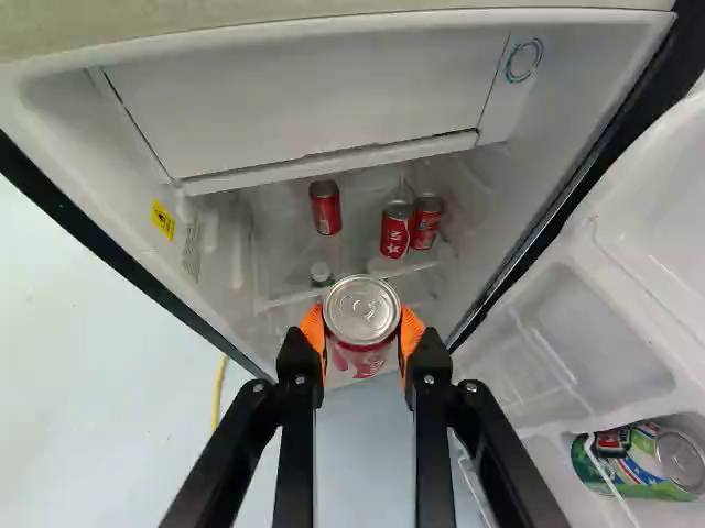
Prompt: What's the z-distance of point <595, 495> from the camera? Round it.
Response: Looks like 28 centimetres.

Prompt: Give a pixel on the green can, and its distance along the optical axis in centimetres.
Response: <632, 460>, 23 centimetres

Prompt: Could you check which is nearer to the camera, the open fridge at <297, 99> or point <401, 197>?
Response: That would be the open fridge at <297, 99>.

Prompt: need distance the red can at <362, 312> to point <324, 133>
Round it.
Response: I'd say 18 centimetres.

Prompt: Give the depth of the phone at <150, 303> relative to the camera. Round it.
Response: I can't tell, because I don't see any phone.

